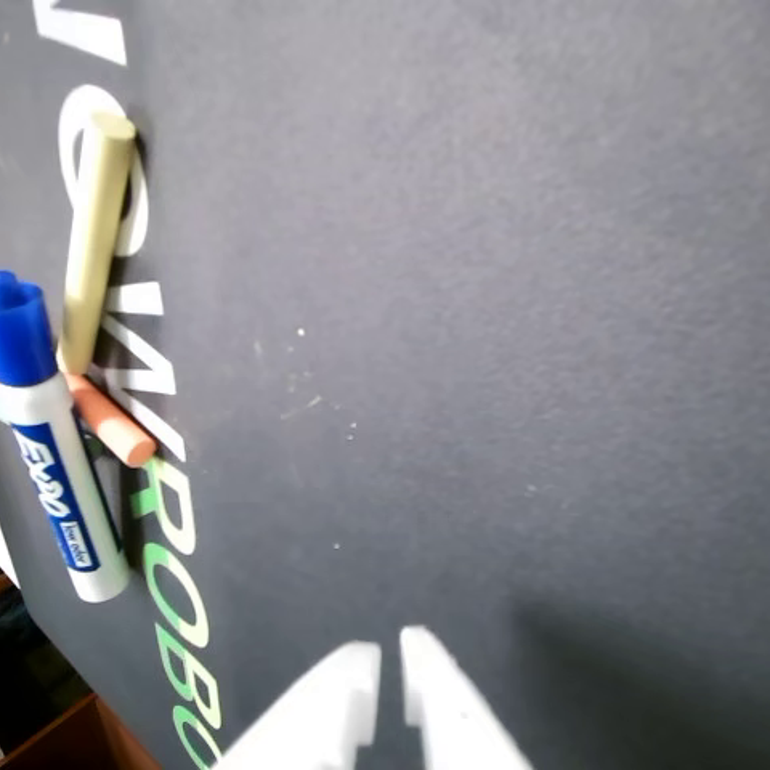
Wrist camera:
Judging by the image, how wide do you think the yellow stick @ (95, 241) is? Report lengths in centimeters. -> 1.0 cm
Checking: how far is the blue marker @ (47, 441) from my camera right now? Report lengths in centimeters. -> 15.6 cm
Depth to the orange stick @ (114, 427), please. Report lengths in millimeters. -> 160 mm
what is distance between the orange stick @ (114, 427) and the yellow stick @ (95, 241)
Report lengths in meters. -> 0.054 m
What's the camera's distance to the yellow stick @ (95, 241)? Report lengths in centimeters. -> 13.2 cm
